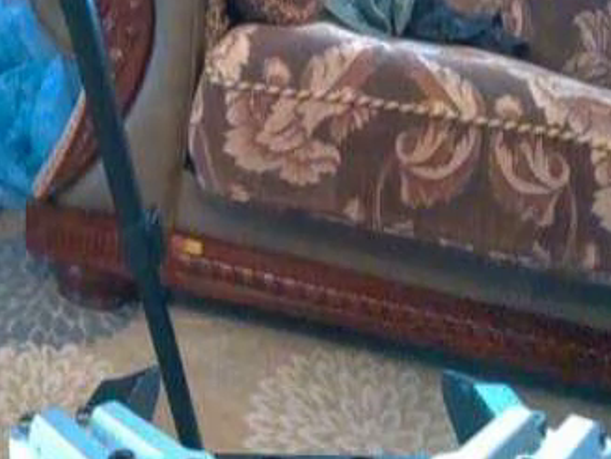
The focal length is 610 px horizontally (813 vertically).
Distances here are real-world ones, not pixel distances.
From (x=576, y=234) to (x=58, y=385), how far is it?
879 mm

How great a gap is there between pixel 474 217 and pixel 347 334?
0.366 meters

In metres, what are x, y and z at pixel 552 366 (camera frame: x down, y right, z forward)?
(0.193, 0.465, 1.185)

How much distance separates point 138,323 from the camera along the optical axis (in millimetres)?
1165

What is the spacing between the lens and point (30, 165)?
1363 mm

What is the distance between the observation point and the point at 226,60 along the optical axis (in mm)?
990

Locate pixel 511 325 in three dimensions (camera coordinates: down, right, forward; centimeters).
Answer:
(13.3, 38.3, 116.8)

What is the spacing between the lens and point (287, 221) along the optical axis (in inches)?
43.47

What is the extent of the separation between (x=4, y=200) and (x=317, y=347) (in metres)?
0.750

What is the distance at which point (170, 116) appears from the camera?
104.3 centimetres

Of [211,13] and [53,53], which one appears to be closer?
[211,13]

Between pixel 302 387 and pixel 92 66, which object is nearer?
pixel 92 66

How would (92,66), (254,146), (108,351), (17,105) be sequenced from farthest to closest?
(17,105) > (108,351) > (254,146) > (92,66)

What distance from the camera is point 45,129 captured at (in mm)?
1355

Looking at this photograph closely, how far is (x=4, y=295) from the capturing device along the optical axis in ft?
3.748

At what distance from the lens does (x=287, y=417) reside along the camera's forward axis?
1074mm

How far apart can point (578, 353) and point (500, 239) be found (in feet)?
0.976

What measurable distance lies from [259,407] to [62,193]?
0.462 metres

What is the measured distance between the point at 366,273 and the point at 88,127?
539 mm

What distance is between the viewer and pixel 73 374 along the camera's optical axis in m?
1.028

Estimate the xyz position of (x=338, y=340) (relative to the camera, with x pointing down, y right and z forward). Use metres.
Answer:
(0.169, 0.065, 1.260)

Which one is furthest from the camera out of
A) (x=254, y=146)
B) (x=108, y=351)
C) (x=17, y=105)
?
(x=17, y=105)

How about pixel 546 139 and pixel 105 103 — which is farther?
pixel 546 139
